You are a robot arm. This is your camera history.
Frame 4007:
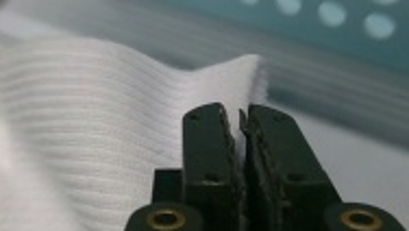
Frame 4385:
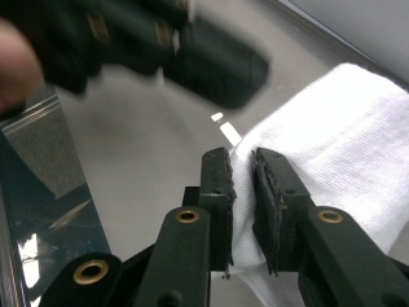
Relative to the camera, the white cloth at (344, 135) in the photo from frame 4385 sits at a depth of 9 cm.
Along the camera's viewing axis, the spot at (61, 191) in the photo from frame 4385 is 17 cm out.
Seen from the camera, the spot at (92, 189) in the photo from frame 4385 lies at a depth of 16 cm.
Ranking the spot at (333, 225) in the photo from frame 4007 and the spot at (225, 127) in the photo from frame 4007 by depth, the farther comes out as the spot at (225, 127) in the photo from frame 4007.
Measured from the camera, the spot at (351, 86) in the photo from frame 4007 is 16 cm away.
